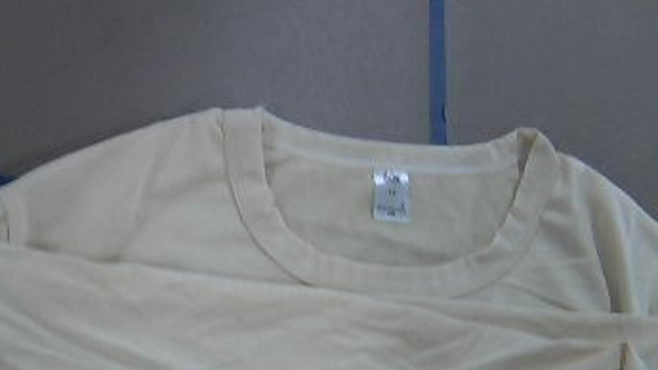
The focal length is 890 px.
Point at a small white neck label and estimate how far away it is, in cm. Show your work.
Position in the image: (393, 195)
Edges: (391, 170), (391, 222)
Size in the image = 222 - 170 = 52 px
Physical size ~ 2.7 cm
Depth = focal length * physical size / size in the image = 890 * 2.7 / 52 = 46.2 cm
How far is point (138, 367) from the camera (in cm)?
38.2
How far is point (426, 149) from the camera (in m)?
0.46
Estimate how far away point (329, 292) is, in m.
0.43
